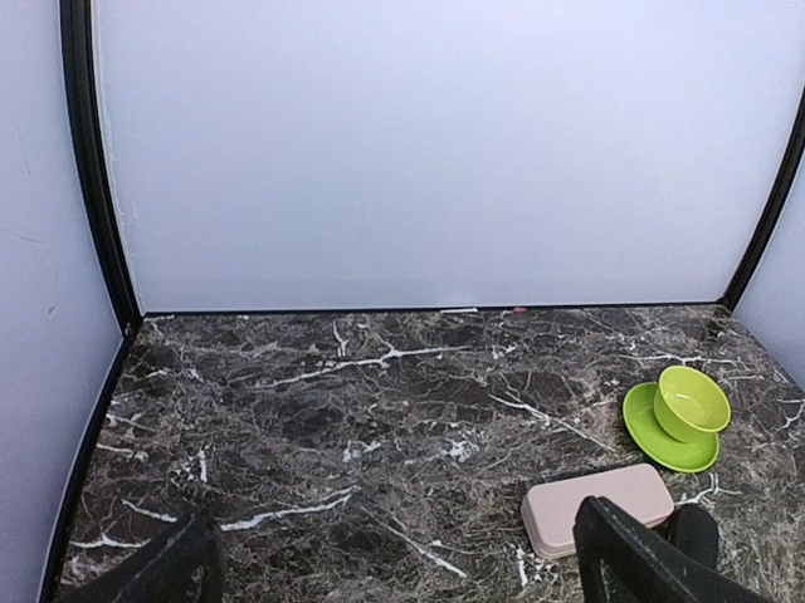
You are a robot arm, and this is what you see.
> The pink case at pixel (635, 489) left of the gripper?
no
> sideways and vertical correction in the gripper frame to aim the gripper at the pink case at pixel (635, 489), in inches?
right by 9.6; down by 9.2
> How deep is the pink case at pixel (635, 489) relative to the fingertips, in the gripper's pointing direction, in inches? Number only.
7.6
